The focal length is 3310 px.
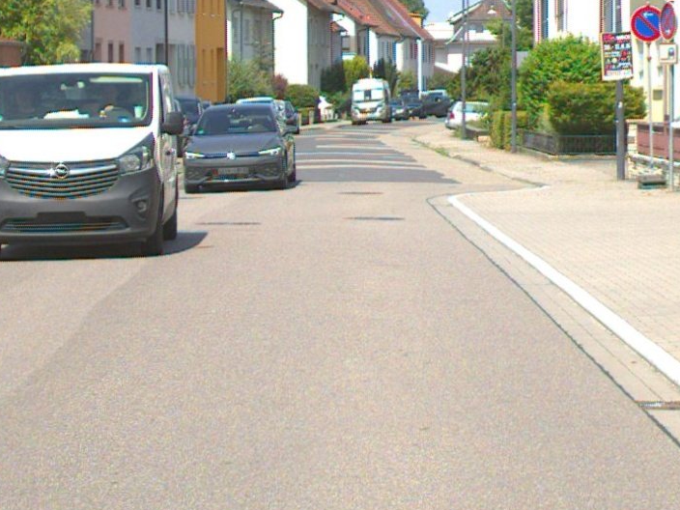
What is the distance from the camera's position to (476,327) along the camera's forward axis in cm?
2232

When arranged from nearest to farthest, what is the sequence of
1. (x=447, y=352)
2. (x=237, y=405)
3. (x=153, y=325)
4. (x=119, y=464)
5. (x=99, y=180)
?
(x=119, y=464) < (x=237, y=405) < (x=447, y=352) < (x=153, y=325) < (x=99, y=180)

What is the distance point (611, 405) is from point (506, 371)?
2.36m

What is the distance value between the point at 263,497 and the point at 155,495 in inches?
16.3

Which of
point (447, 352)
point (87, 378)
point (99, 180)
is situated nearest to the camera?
point (87, 378)

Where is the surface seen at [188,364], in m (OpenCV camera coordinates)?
(-0.87, 0.63, 19.09)

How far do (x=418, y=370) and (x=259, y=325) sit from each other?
3501 millimetres

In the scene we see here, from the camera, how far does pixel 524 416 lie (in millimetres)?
16045

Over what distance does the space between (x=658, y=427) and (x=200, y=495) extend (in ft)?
11.0

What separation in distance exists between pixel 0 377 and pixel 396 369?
2.25 metres

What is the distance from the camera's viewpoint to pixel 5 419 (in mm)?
16023

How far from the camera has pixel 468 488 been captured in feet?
43.3

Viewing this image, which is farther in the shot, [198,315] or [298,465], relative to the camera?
[198,315]

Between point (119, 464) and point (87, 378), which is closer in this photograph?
point (119, 464)

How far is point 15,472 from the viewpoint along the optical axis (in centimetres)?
1355

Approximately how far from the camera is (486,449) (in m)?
14.6

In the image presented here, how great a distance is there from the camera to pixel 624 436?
15222 mm

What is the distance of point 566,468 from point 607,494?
0.88 meters

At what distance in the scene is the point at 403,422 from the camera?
52.0ft

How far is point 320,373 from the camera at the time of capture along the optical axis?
18496 mm

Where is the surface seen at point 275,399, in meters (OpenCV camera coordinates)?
(-0.33, 0.74, 17.00)

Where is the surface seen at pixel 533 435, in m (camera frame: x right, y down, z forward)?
(0.88, 0.81, 15.11)
